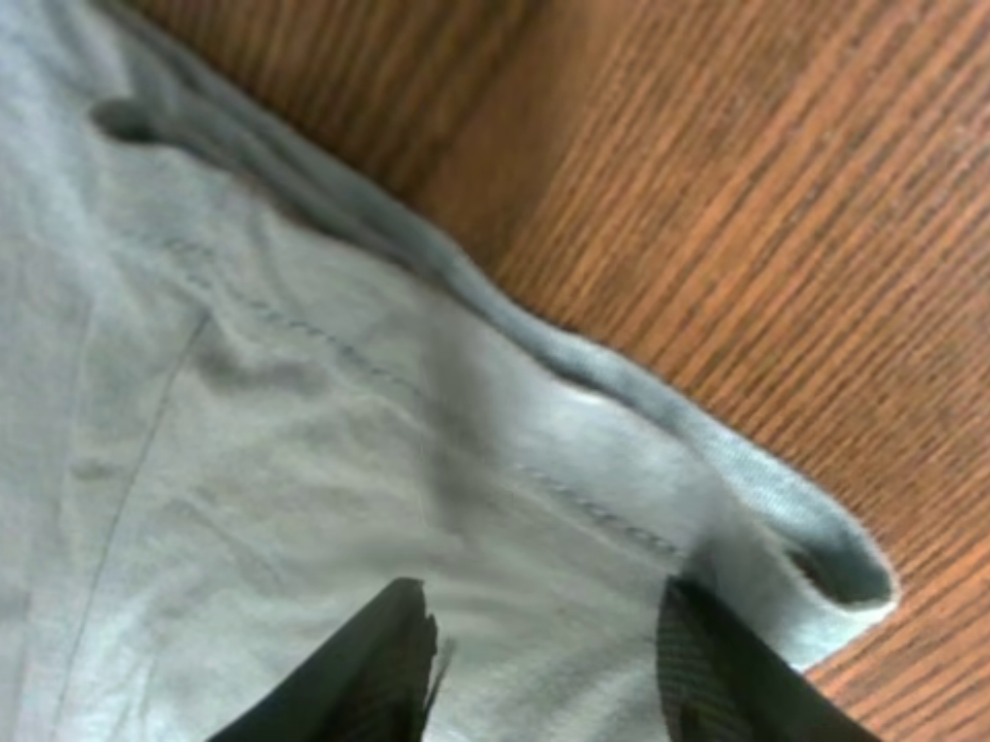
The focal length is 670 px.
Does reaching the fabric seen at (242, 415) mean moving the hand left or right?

left

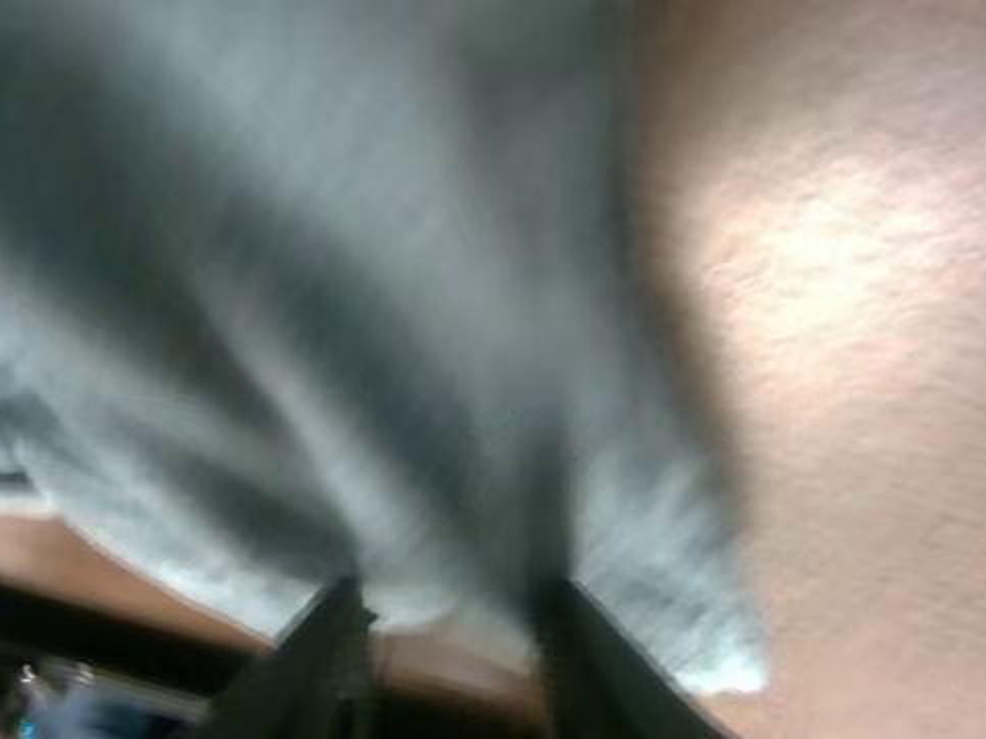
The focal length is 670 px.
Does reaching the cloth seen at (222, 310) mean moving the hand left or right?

left

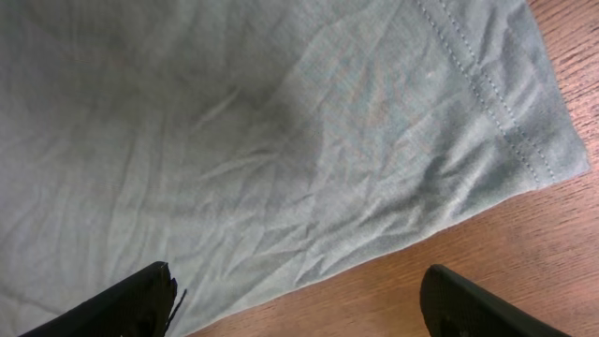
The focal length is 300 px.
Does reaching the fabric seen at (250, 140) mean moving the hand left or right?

left

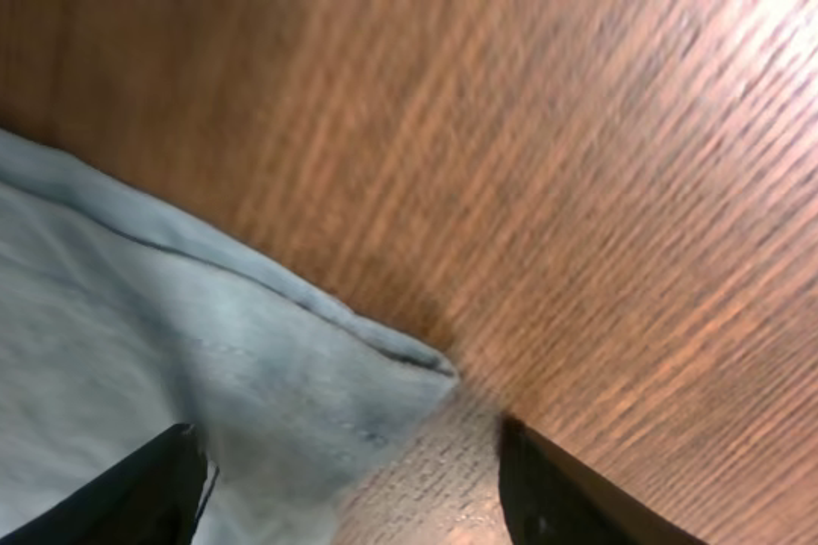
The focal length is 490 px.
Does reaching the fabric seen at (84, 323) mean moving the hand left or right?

left

